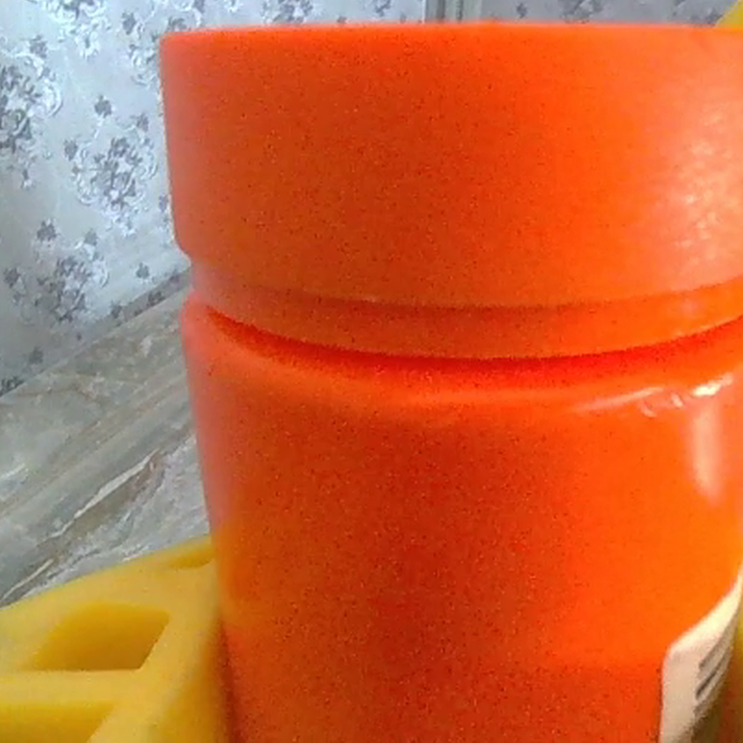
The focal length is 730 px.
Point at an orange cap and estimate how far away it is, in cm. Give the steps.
Location: (432, 188)
Edge pixels: (481, 25), (481, 354)
Span in pixels = 354 - 25 = 329 px
Real span ≈ 1.9 cm
Distance from the camera = focal length * real span / span in pixels = 730 * 1.9 / 329 = 4.2 cm
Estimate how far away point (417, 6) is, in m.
0.701
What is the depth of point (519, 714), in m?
0.052
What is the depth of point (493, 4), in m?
0.705
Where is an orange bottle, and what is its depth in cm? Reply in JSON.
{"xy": [482, 330], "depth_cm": 4.4}
